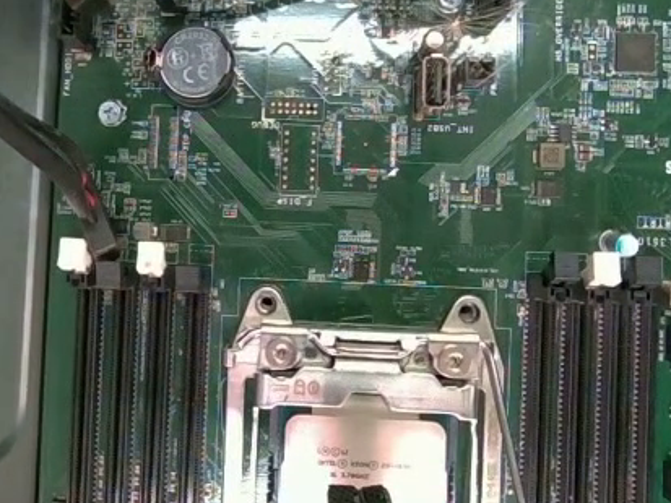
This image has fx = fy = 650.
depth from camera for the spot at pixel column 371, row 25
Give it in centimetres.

18.0 centimetres

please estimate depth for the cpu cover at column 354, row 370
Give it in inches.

6.9 inches

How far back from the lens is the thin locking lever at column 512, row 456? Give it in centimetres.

18.2 centimetres

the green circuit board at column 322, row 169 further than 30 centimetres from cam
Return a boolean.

false

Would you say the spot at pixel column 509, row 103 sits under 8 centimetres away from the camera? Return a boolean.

false

